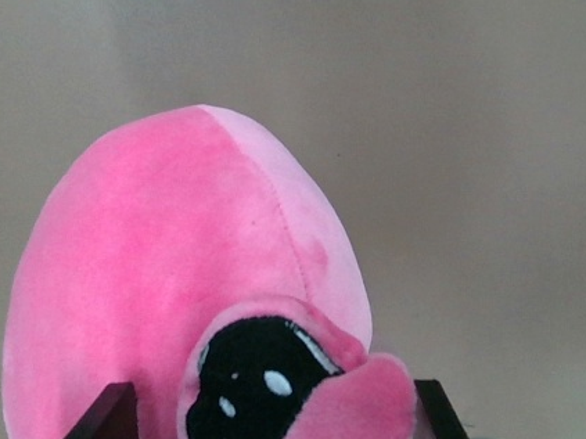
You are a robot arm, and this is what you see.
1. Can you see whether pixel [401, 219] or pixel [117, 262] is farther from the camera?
Pixel [401, 219] is farther.
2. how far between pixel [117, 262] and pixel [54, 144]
Looks like 36.7 cm.
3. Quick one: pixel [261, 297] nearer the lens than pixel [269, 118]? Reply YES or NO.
YES.
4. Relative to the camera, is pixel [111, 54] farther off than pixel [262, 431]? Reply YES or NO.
YES.
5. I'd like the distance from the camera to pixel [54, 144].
Approximately 47.6 cm.
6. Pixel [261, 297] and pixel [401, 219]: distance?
Roughly 42.3 cm.
